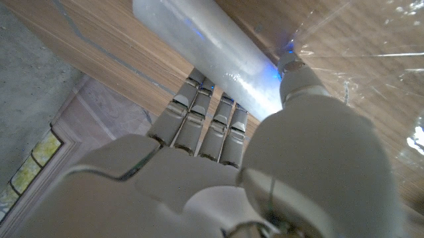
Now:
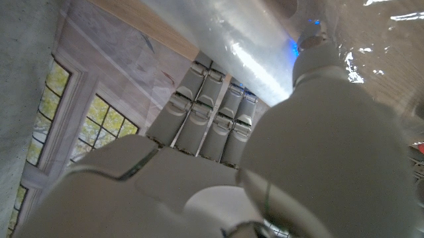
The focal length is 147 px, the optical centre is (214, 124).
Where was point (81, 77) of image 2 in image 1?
[72, 146]
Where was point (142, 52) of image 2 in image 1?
[140, 125]
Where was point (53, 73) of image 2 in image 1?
[44, 142]
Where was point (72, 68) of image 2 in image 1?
[66, 138]
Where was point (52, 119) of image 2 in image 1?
[22, 192]
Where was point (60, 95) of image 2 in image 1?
[42, 165]
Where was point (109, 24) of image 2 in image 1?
[115, 101]
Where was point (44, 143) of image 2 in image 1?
out of view
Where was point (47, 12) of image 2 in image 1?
[60, 88]
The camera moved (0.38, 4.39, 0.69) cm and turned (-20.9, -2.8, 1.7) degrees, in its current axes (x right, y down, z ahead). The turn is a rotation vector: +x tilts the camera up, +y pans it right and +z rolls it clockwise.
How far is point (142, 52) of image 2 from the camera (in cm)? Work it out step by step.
Same point in image 1: (140, 125)
Lens distortion: small, but non-square pixels can throw off triangulation
Estimated depth ~ 47.9 cm
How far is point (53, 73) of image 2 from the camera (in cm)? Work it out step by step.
Same point in image 1: (44, 142)
Lens distortion: small, but non-square pixels can throw off triangulation
Estimated depth ~ 44.8 cm
